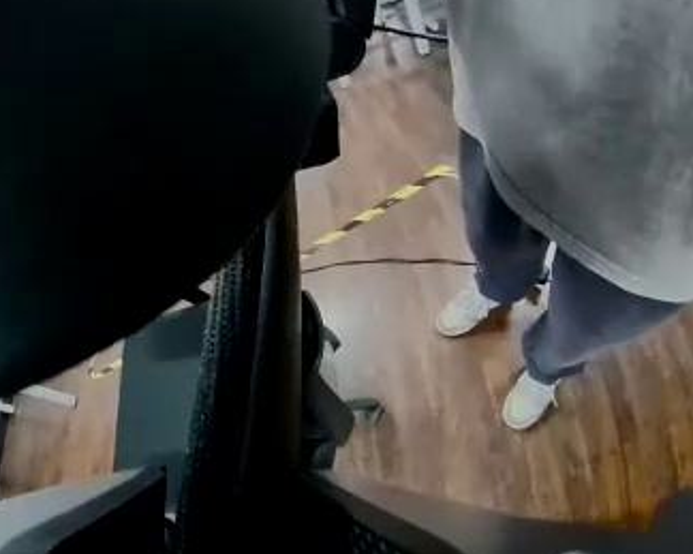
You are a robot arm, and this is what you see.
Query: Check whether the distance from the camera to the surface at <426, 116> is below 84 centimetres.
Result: no
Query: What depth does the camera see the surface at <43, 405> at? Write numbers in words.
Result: one hundred twenty-seven centimetres
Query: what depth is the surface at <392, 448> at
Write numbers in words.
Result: eighty-eight centimetres
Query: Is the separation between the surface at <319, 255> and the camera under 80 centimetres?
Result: no
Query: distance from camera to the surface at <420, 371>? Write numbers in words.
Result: ninety-eight centimetres
